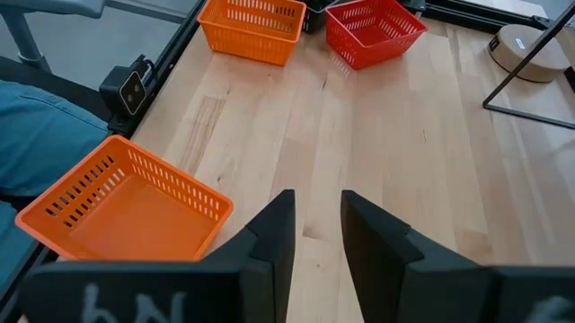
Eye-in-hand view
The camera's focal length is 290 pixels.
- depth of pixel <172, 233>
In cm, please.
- 30.6 centimetres
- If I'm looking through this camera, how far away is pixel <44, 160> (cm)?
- 37.8 centimetres
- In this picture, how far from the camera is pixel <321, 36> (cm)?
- 54.9 centimetres
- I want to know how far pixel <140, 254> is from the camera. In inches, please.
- 11.5 inches
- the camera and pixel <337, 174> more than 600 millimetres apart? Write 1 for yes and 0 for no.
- 0
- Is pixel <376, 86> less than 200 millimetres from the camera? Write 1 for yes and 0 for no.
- 0
